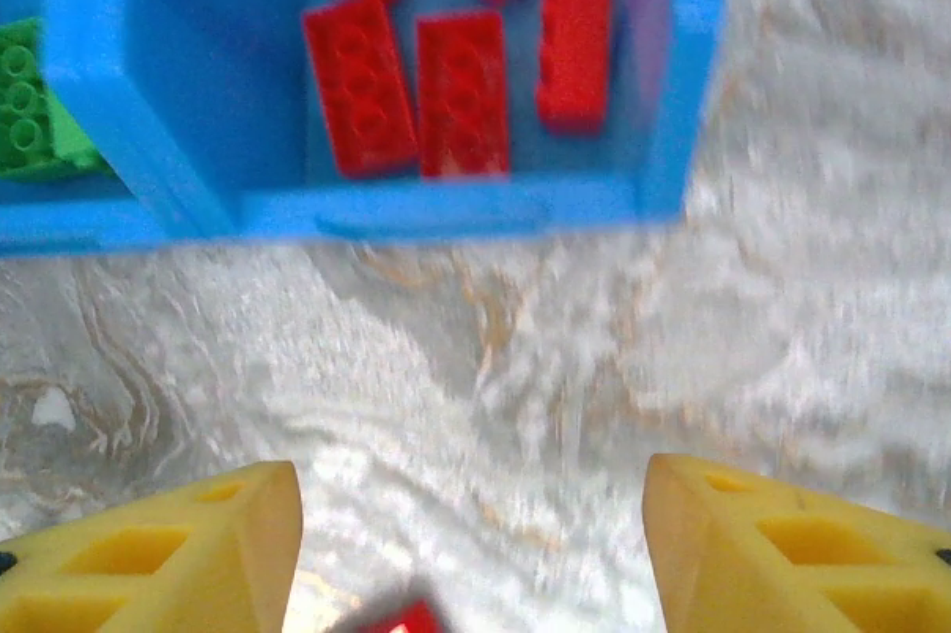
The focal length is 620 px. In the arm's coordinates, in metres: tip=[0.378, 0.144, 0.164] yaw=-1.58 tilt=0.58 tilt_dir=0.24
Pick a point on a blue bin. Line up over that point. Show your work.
Blue bin: at (684, 35)
Going straight down, the gripper lands at: (535, 391)
Error right in the picture ≈ 0.043 m
Error up in the picture ≈ 0.086 m
Picture right, in the arm's axes = (cos(yaw), sin(yaw)) = (cos(-1.58), sin(-1.58)) = (-0.009, -1.000)
Picture up, in the arm's axes = (-sin(yaw), cos(yaw)) = (1.000, -0.009)
Move = error right · picture right + error up · picture up = 0.043 · (-0.009, -1.000) + 0.086 · (1.000, -0.009) = (0.086, -0.044) m
Target = tip + move = (0.378, 0.144) + (0.086, -0.044) = (0.464, 0.100) m
Length of the move = √(0.086² + (-0.044)²) = 0.097 m
Already lined up (within 0.02 m)? 0.097 ≥ 0.02, so no
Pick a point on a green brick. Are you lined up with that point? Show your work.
Green brick: at (18, 98)
Going straight down, the gripper lands at: (535, 391)
Error right in the picture ≈ -0.210 m
Error up in the picture ≈ 0.125 m
Picture right, in the arm's axes = (cos(yaw), sin(yaw)) = (cos(-1.58), sin(-1.58)) = (-0.009, -1.000)
Picture up, in the arm's axes = (-sin(yaw), cos(yaw)) = (1.000, -0.009)
Move = error right · picture right + error up · picture up = -0.210 · (-0.009, -1.000) + 0.125 · (1.000, -0.009) = (0.127, 0.209) m
Target = tip + move = (0.378, 0.144) + (0.127, 0.209) = (0.505, 0.353) m
Length of the move = √(0.127² + 0.209²) = 0.245 m
Lined up (within 0.02 m)? 0.245 ≥ 0.02, so no
